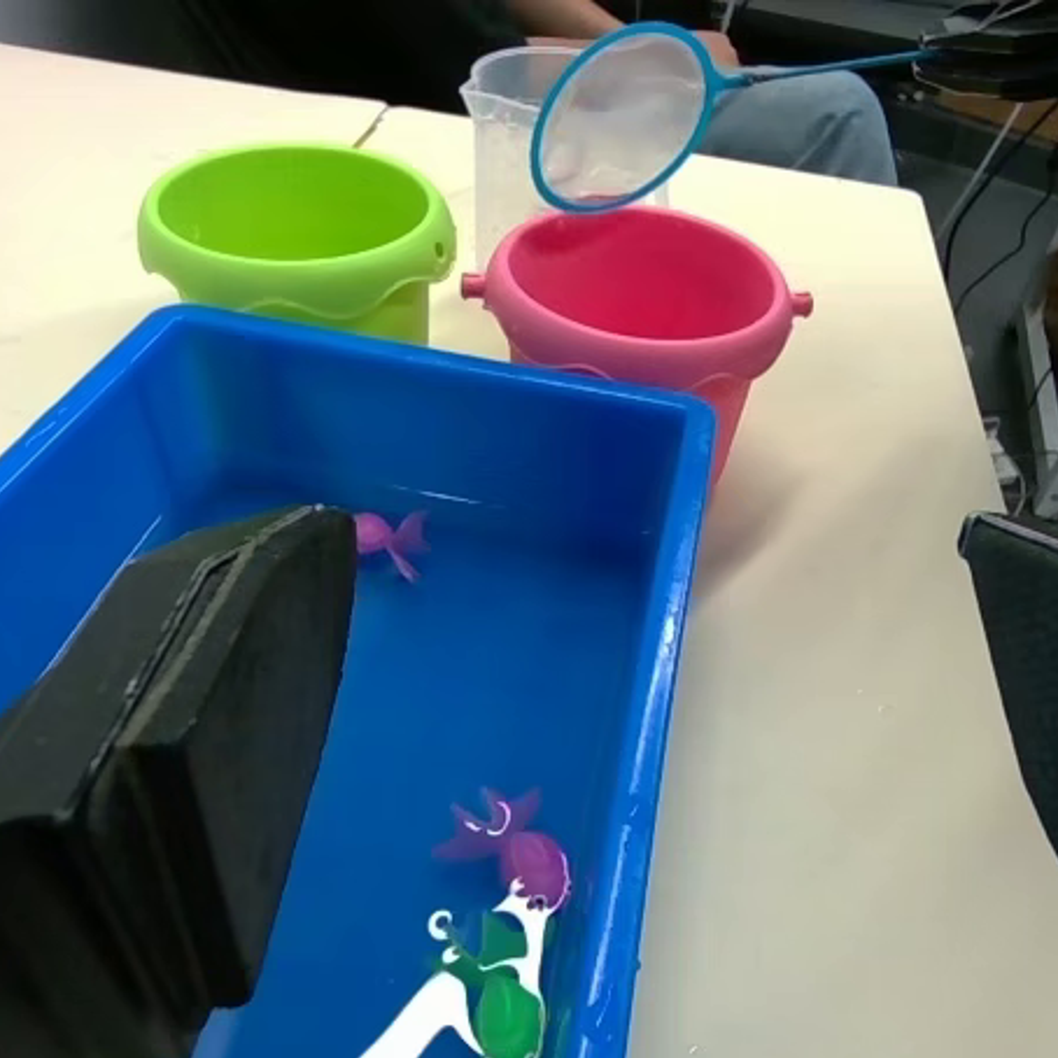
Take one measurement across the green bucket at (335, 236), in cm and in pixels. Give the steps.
Actual size ≈ 12.0 cm
Edge pixels: (144, 201), (454, 258)
Size in the image = sqrt((454 - 144)^2 + (258 - 201)^2) = 315 px
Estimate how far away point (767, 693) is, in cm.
33.1
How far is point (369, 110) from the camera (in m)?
0.71
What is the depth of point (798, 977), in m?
0.26
